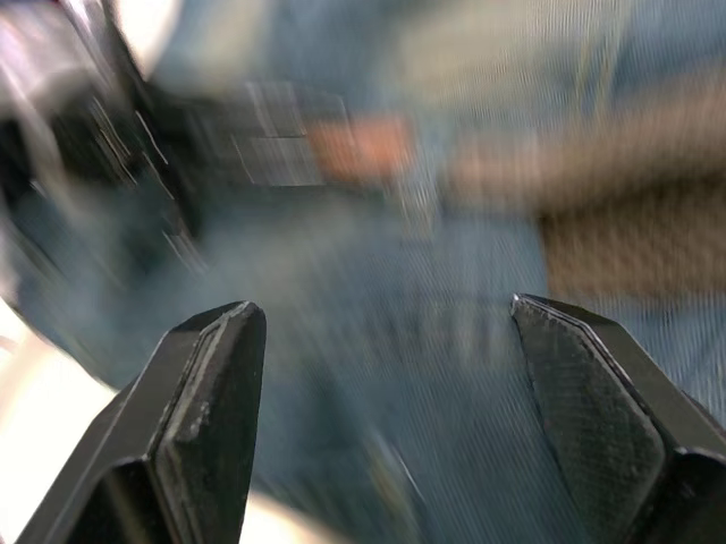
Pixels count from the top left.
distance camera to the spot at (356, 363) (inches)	4.7
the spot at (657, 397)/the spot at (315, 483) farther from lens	spot at (315, 483)
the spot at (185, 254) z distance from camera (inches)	6.9
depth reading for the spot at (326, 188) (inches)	5.6
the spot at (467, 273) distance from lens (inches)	4.5
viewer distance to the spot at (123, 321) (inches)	7.4
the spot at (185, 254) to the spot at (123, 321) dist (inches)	1.8
